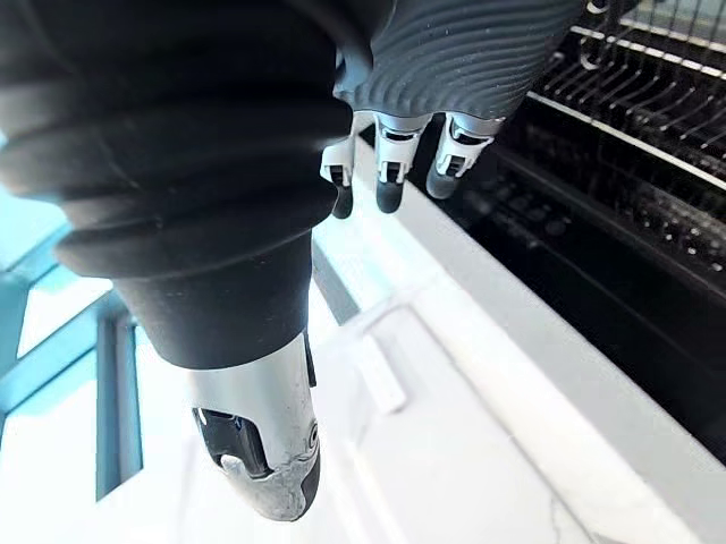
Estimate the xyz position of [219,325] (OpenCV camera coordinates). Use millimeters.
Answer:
(-24, 7, 61)

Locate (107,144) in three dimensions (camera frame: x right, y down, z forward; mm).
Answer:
(-32, -19, 45)

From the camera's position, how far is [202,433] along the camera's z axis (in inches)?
2.91

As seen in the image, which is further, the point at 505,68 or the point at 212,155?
the point at 505,68

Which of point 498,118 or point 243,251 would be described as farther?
point 498,118

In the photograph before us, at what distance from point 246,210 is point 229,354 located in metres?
0.028

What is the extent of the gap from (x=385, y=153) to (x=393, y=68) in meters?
0.070

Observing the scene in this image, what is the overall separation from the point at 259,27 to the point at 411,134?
0.332 feet

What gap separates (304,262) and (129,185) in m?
0.030

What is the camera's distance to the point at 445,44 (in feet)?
0.249

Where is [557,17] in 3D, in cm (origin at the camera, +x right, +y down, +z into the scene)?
(4.1, -5.4, 6.8)

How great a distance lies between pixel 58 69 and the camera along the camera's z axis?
0.135 ft

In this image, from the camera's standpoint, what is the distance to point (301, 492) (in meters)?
0.080

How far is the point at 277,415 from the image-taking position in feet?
0.237

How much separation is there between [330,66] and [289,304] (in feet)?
0.138

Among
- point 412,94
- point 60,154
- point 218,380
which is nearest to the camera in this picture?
point 60,154

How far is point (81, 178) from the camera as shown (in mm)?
47

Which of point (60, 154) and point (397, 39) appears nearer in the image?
point (60, 154)

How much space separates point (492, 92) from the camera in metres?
0.090

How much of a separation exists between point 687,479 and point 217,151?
288 mm

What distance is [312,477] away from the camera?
3.29 inches

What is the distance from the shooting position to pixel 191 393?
6.8cm

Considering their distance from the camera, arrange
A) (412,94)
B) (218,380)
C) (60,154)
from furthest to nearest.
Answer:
(412,94) → (218,380) → (60,154)
